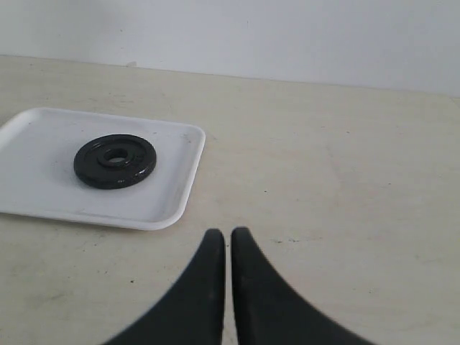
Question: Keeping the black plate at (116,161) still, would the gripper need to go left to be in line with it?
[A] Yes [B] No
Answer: A

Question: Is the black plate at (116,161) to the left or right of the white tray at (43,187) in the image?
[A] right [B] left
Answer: A

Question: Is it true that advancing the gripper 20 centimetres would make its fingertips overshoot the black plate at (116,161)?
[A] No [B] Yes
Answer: A

